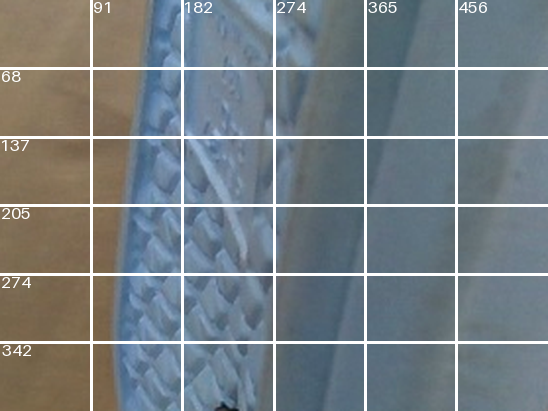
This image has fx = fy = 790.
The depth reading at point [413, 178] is 57 mm.
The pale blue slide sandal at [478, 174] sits 58 mm from the camera.
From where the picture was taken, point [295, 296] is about 61 mm away.
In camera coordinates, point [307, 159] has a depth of 62 mm.
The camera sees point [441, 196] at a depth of 58 mm.
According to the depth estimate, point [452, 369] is 61 mm from the camera.
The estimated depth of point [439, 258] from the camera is 59 mm.
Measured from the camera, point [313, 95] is 61 mm away.
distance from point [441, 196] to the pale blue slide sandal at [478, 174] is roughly 3 mm
